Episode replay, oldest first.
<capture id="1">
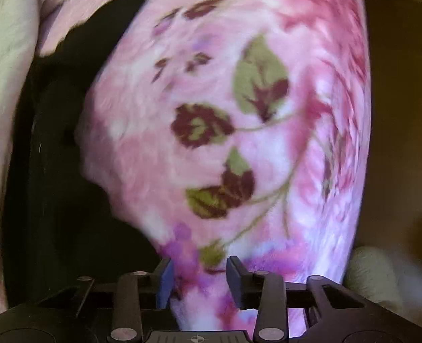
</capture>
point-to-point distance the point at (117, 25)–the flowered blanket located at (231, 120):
0.253 m
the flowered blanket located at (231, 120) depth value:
0.192 m
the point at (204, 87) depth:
0.209 m
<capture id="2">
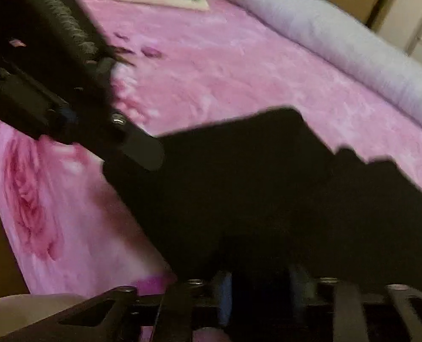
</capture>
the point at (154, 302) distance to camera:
0.085 m
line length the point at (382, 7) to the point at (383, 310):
2.298 m
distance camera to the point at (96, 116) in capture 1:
0.278 m
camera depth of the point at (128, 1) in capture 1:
0.297 m
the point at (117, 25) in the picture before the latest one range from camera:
0.297 m
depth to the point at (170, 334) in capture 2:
0.065 m
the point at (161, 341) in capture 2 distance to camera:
0.062 m
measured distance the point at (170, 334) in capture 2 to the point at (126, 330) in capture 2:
0.015 m
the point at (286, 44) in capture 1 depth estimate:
0.183 m
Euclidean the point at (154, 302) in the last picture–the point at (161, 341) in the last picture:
0.024 m
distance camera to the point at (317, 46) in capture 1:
0.179 m
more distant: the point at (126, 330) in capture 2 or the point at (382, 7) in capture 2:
the point at (382, 7) in capture 2
